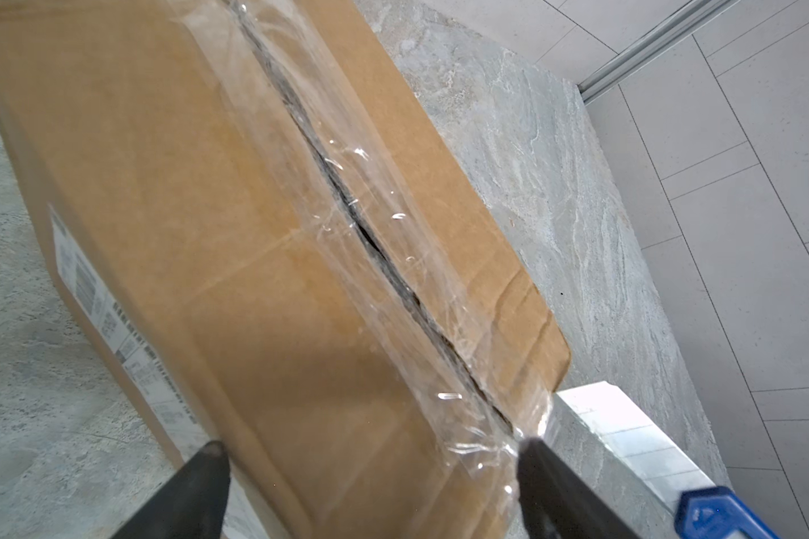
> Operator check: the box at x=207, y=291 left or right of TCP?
left
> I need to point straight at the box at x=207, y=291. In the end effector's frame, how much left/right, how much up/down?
1.5 in left, 1.5 in up
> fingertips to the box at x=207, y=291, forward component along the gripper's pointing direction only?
about 0.6 in
